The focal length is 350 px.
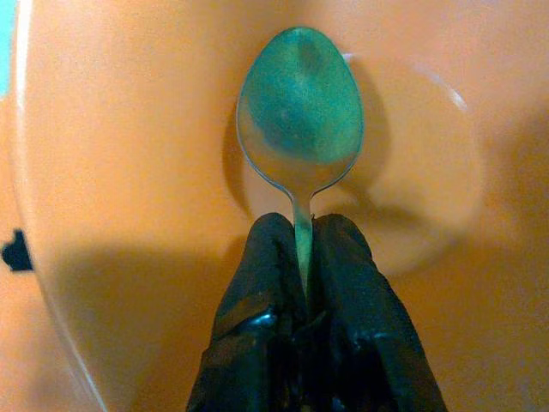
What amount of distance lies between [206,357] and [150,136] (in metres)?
0.070

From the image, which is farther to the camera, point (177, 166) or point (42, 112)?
point (177, 166)

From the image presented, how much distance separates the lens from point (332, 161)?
0.386ft

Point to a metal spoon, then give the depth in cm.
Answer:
[300, 106], 11.9 cm

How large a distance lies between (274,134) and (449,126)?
0.072 metres

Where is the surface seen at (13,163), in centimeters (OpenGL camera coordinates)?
(-6.4, 0.9, -8.5)

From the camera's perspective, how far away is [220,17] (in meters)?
0.109

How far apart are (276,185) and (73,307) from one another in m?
0.066

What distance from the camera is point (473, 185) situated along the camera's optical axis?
13.4 centimetres

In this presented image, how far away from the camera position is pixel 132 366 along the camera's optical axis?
0.269 ft

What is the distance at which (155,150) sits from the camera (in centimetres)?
10.7

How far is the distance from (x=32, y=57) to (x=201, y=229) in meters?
0.064

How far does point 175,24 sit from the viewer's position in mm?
103

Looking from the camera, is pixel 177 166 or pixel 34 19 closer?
pixel 34 19

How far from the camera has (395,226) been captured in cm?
13.3

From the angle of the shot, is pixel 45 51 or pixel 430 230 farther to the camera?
pixel 430 230

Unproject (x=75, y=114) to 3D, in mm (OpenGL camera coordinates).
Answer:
(-53, 23, -93)

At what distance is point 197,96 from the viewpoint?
113mm
